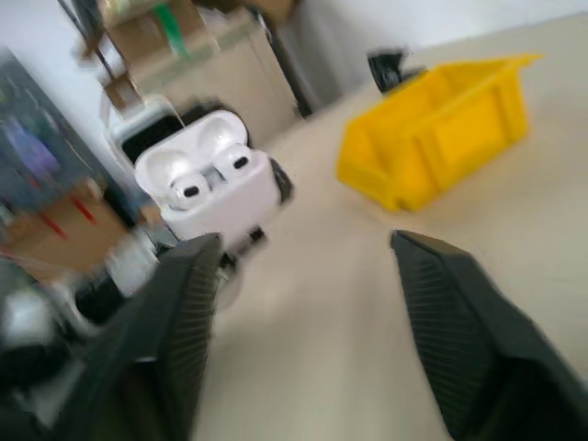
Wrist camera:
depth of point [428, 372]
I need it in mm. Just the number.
78
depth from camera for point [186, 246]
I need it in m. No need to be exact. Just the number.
0.09
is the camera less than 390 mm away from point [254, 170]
yes
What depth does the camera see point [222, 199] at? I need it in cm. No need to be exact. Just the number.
16
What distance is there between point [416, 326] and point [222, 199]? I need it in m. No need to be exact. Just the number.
0.10
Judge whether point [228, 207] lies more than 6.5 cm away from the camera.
yes
